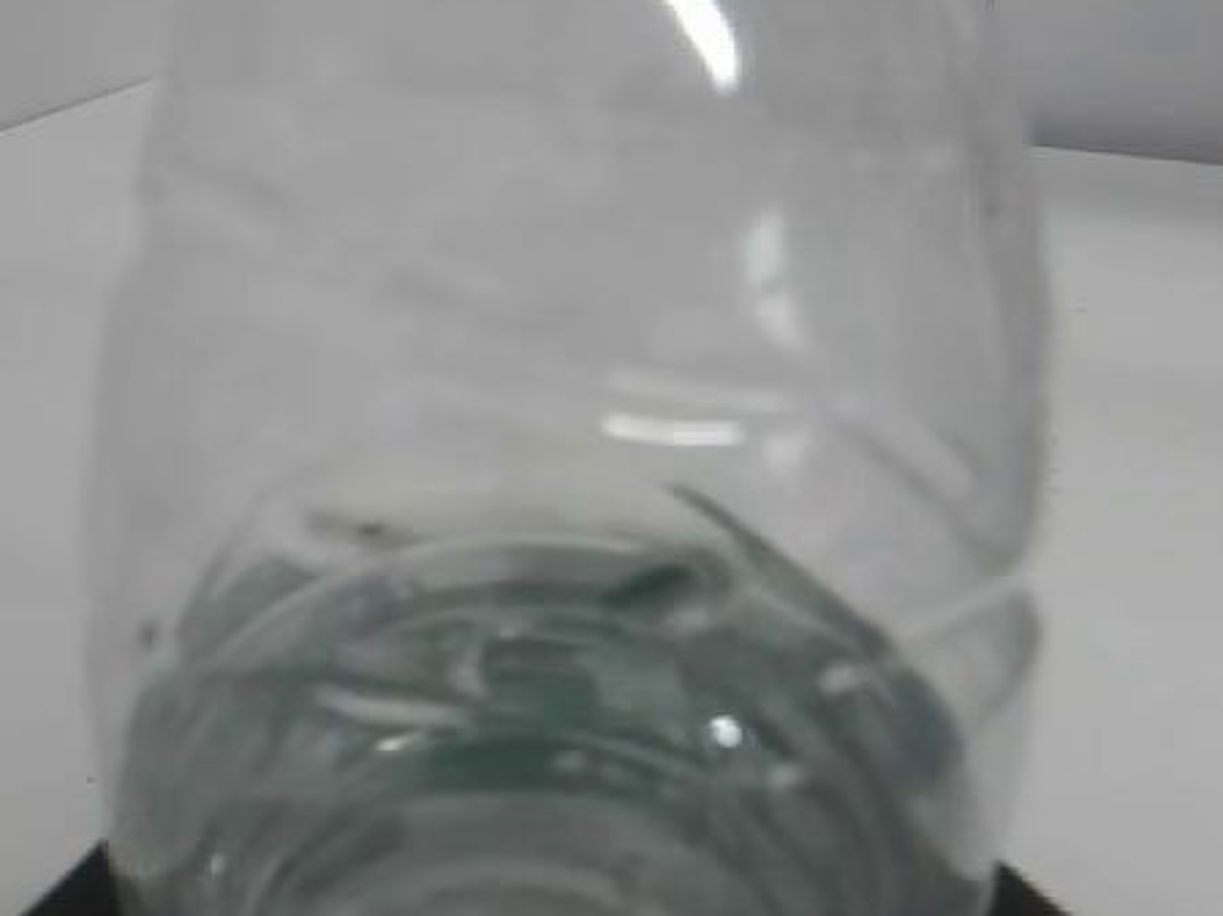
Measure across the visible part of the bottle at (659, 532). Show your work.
Real span ≈ 19.9 cm
Opposite edges: (93, 532), (1028, 532)
Span in the image = 1028 - 93 = 935 px
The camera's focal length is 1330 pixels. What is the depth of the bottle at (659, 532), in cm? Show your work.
Depth = focal length * real span / span in the image = 1330 * 19.9 / 935 = 28.3 cm
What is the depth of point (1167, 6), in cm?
57.6
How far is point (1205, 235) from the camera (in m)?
0.476
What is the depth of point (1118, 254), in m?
0.454
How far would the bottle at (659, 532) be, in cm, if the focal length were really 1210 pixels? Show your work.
Depth = focal length * real span / span in the image = 1210 * 19.9 / 935 = 25.8 cm
